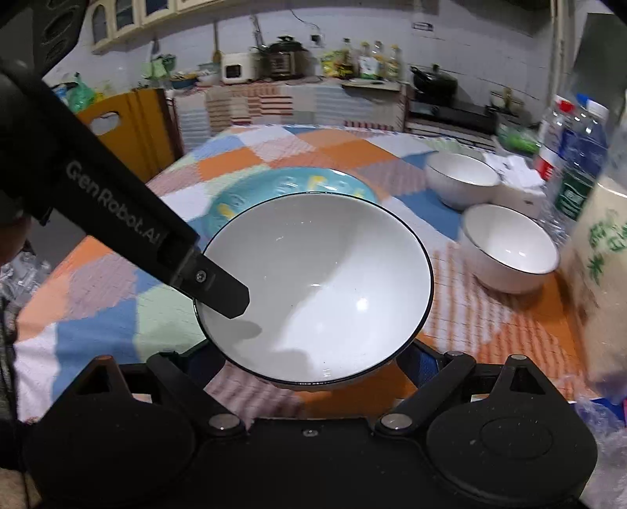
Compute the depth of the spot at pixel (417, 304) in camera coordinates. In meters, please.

0.126 meters.

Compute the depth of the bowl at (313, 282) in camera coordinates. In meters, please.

0.171 meters.

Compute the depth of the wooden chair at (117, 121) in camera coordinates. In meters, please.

0.583 meters.

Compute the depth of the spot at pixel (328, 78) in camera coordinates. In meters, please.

1.465 meters.

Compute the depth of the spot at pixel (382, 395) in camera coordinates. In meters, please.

0.211 meters.

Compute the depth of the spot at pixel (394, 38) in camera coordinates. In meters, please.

1.270 meters.

